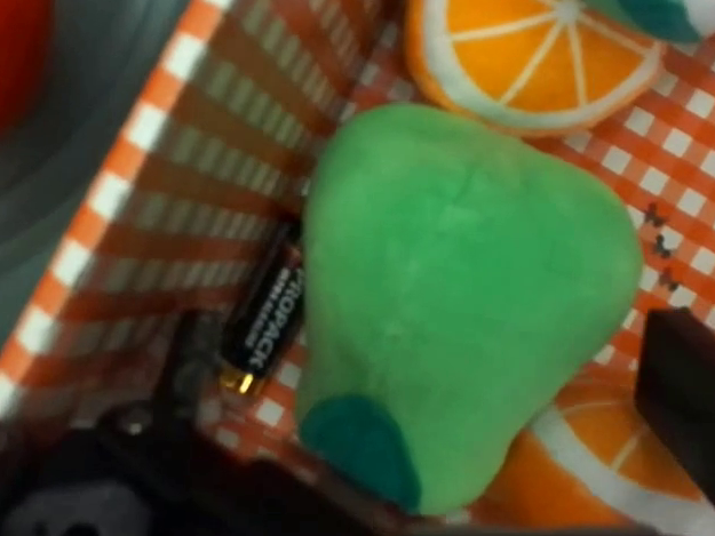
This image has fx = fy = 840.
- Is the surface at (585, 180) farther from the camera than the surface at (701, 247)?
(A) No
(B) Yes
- (A) No
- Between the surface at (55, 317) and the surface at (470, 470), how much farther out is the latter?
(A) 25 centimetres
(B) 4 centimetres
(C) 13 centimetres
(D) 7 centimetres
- (D) 7 centimetres
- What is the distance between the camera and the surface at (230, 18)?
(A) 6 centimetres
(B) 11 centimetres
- (B) 11 centimetres
